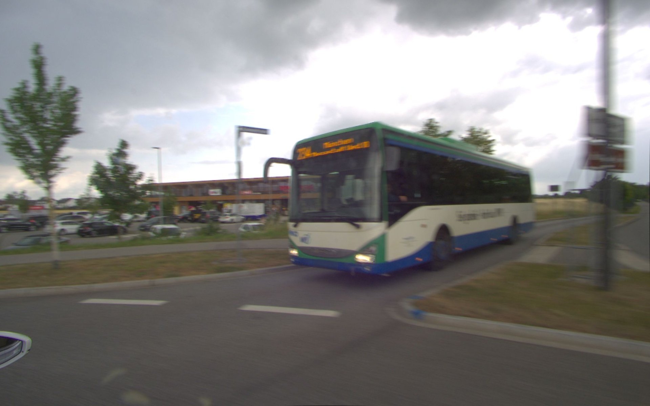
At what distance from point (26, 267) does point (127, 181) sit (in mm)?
8673

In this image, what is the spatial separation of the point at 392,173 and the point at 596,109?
11.5 feet

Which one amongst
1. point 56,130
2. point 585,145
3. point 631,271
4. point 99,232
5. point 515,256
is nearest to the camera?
point 585,145

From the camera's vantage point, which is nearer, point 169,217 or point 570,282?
point 570,282

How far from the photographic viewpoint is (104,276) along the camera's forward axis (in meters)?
7.36

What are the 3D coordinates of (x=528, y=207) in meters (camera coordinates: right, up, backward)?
(8.22, 0.05, -13.42)

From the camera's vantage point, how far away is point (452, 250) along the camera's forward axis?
819cm

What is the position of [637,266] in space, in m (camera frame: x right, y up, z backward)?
(7.28, -1.28, -7.76)

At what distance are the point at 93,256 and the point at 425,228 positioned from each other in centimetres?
1022

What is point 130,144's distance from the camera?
699 inches

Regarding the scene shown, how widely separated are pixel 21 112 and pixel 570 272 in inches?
491

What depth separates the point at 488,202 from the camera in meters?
9.73

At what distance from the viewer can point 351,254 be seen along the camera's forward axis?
20.4ft

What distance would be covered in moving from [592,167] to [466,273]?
9.83ft

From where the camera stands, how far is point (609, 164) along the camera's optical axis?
5.18 m

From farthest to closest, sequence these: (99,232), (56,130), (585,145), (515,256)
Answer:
(99,232), (515,256), (56,130), (585,145)

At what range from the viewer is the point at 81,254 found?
10958 millimetres

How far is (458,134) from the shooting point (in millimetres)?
24134

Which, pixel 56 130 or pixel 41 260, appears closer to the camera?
pixel 56 130

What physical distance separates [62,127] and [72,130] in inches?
10.3

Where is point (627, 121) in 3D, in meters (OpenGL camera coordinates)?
(5.77, 1.61, -6.35)

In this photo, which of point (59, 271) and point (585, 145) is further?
point (59, 271)

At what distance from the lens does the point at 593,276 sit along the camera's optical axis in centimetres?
627
